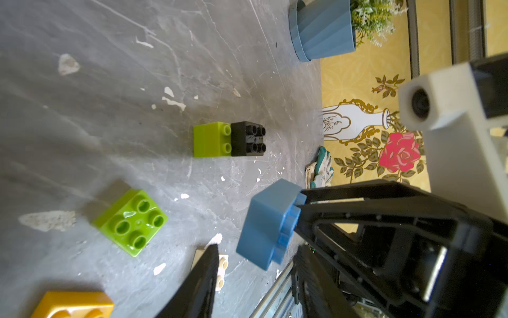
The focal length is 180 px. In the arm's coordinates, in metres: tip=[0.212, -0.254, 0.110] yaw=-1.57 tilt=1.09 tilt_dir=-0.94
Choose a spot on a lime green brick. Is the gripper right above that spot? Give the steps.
Lime green brick: pixel (131, 222)
Going straight down, the gripper lands at: (154, 224)
Gap right in the picture ≈ -0.025 m
Gap up in the picture ≈ 0.009 m
Picture right, in the arm's axes = (cos(yaw), sin(yaw)) = (cos(-1.57), sin(-1.57)) = (0.001, -1.000)
Picture up, in the arm's axes = (-sin(yaw), cos(yaw)) = (1.000, 0.001)
Move = gap right × picture right + gap up × picture up = -0.025 × (0.001, -1.000) + 0.009 × (1.000, 0.001) = (0.009, 0.025) m
New position = tip + move = (0.212, -0.254) + (0.009, 0.025) = (0.221, -0.229) m
Distance to move = √(0.009² + 0.025²) = 0.027 m
Lined up (within 0.02 m)? 0.027 ≥ 0.02, so no
